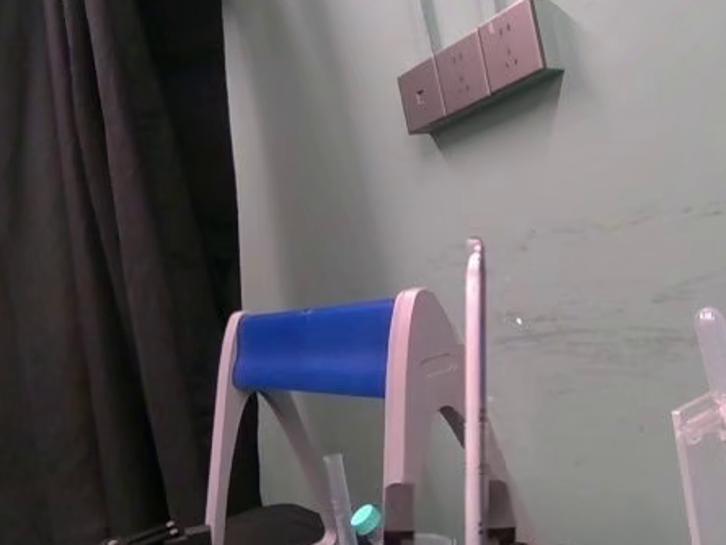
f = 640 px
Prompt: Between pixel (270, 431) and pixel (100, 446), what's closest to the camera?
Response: Should be pixel (100, 446).

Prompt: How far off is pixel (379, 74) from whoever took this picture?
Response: The depth is 103.1 cm.

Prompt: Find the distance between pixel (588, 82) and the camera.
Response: Roughly 71.7 cm from the viewpoint.

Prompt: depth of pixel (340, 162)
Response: Depth: 116.4 cm.

